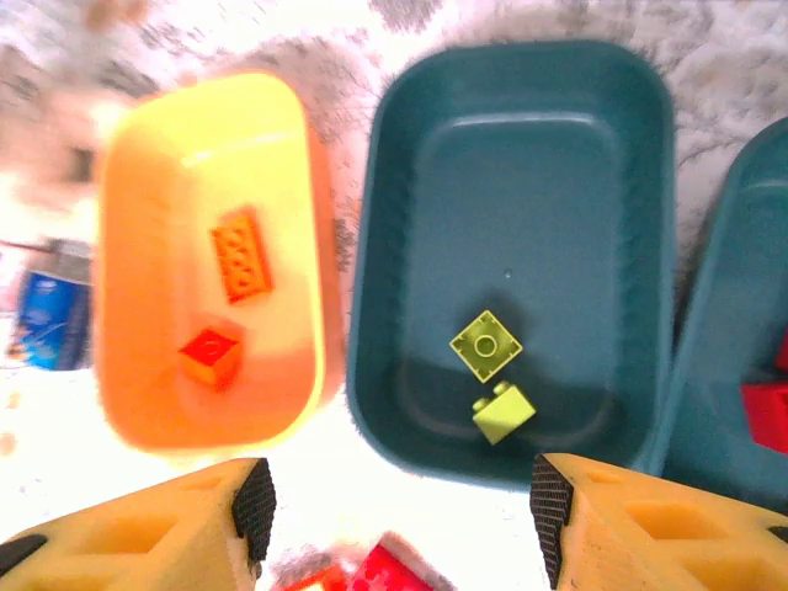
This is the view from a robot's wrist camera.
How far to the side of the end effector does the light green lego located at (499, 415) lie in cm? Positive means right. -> 5.8
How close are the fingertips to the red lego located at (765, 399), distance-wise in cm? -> 24.5
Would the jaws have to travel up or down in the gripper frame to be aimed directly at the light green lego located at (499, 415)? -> down
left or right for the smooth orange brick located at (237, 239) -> left
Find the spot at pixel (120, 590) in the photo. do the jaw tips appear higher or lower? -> higher
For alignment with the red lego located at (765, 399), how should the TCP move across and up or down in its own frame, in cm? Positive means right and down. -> [19.1, 8.2]
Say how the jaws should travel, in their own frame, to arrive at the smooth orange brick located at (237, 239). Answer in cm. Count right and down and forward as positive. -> [-11.9, 4.2, 27.4]
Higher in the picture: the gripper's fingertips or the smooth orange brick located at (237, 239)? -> the smooth orange brick located at (237, 239)
